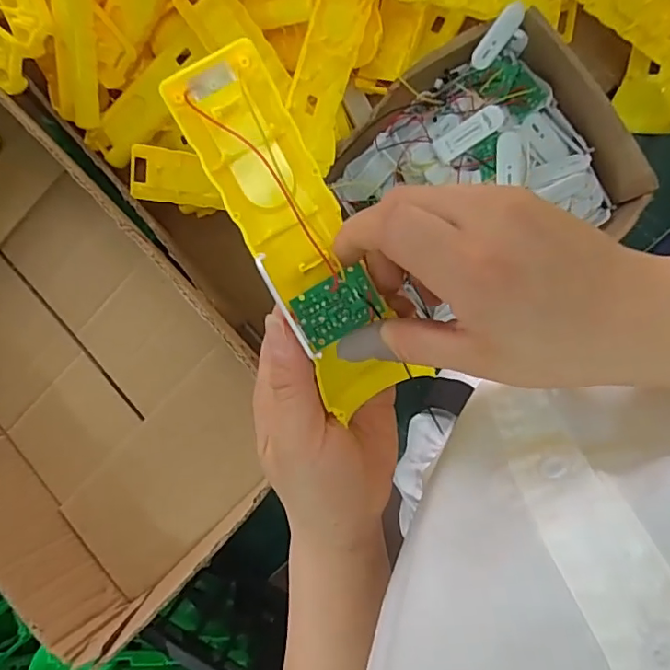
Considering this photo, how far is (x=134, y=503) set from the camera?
425 millimetres

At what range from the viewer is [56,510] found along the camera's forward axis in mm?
430

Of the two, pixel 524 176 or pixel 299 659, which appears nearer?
pixel 299 659

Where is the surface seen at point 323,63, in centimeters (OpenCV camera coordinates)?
(-0.9, -21.2, 41.6)

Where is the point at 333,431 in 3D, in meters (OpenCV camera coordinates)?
(-0.001, 0.042, 0.234)

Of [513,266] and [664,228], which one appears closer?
[513,266]

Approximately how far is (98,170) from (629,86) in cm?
44.6

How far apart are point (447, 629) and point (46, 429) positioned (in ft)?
1.289

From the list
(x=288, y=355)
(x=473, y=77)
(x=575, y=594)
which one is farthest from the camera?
(x=473, y=77)

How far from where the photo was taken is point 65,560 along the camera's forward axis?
406 mm

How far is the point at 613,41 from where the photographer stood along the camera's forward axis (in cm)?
43.4

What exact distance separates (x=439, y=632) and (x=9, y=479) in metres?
0.382

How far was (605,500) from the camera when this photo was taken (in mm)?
178

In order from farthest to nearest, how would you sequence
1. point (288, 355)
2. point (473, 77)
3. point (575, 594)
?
1. point (473, 77)
2. point (288, 355)
3. point (575, 594)

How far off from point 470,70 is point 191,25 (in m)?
0.224

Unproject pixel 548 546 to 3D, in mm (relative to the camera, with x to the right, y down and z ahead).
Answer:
(71, 70, 178)

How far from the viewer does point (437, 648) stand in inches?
7.29

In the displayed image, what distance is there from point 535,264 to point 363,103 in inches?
13.81

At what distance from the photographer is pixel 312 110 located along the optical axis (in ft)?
1.400

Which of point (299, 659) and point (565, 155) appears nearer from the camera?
point (299, 659)

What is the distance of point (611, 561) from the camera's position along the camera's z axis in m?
0.163

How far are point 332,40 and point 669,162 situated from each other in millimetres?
300

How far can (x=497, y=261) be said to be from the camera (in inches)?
7.00
